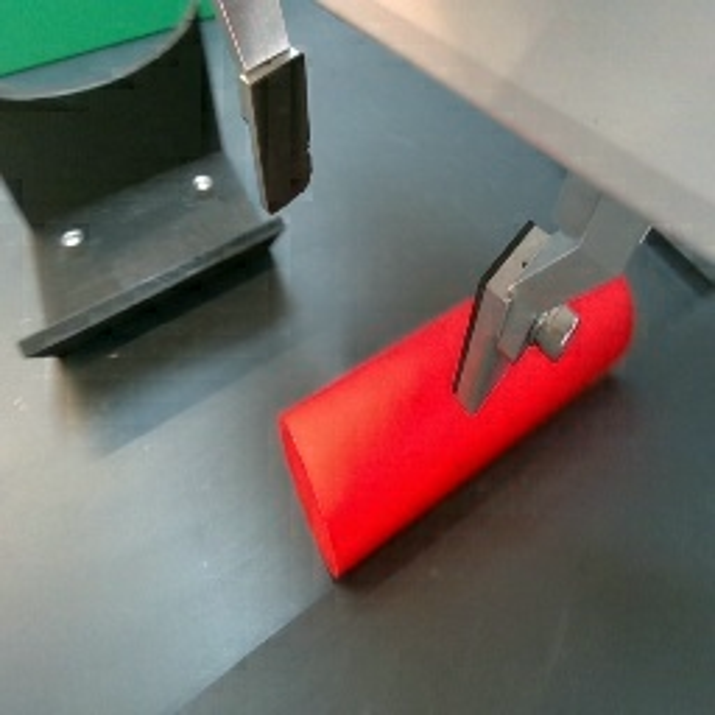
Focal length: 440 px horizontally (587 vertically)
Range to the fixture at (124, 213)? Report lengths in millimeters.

256

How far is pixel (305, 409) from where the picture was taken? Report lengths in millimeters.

157

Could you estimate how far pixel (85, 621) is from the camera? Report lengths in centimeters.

16.7

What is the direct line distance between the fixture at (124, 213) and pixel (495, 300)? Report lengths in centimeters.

22.8

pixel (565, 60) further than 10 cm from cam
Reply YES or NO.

NO.

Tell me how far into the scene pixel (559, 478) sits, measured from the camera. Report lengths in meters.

0.168

